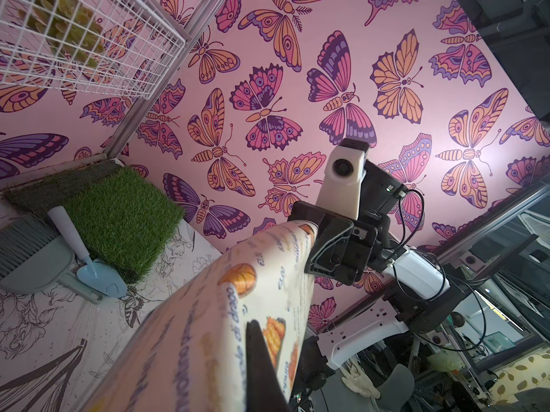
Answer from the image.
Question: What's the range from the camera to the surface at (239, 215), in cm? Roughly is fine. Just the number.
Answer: 81

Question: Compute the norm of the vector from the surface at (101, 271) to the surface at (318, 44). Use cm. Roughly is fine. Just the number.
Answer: 74

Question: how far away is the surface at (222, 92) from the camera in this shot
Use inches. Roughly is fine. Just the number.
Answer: 27

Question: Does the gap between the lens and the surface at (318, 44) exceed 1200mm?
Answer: No.

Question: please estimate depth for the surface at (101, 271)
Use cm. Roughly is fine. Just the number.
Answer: 41

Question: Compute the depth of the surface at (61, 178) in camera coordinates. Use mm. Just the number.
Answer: 465

